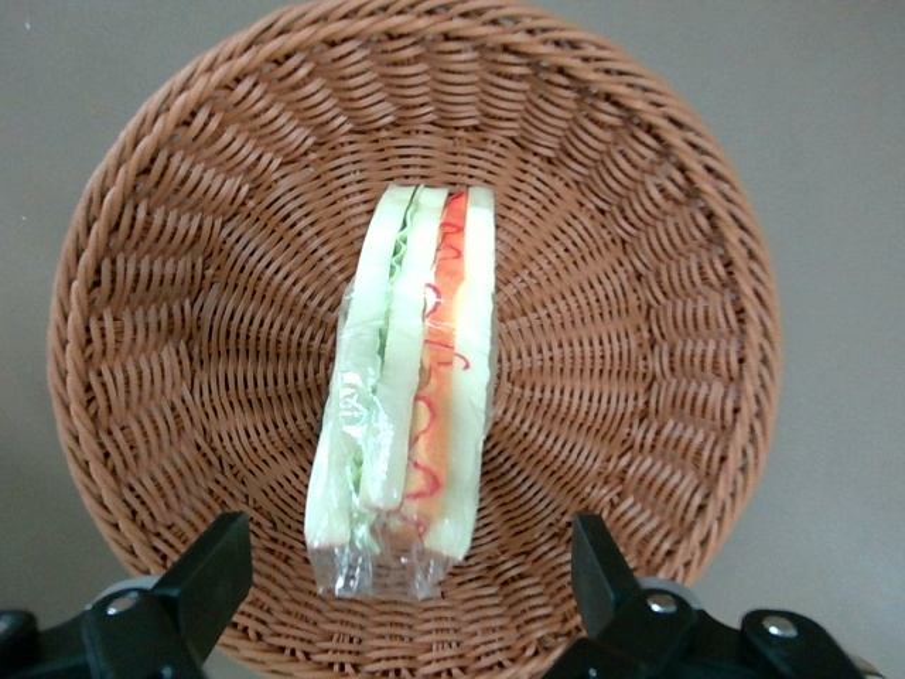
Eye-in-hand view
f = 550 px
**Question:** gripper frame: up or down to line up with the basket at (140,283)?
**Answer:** up

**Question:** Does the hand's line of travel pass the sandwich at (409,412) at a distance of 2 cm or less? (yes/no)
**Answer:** no

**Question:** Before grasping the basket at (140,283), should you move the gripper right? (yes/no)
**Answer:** no

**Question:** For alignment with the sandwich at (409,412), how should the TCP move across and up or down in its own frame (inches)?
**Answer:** 0.1 in left; 1.2 in up

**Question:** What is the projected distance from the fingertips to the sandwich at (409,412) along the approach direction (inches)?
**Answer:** 0.3 in

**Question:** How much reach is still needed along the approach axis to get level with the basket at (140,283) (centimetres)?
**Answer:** 7.6 cm

